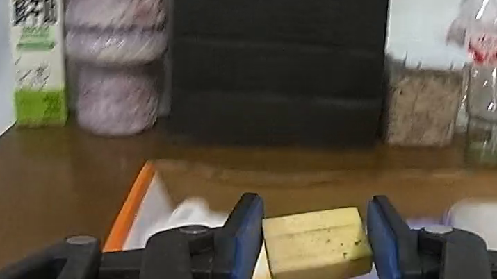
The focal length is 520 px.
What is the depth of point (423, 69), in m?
0.630
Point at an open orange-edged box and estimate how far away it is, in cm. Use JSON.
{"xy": [128, 212], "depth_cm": 31.4}
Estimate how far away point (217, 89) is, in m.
0.611
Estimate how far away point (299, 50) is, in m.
0.609
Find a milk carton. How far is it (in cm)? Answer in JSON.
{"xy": [39, 46], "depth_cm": 59.1}
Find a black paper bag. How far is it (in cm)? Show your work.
Position in the image: (284, 11)
Edges: (173, 4), (388, 17)
Size in the image = √((388 - 173)² + (17 - 4)²) = 215 px
Real size ≈ 25.1 cm
Depth = focal length × real size / size in the image = 520 × 25.1 / 215 = 60.7 cm
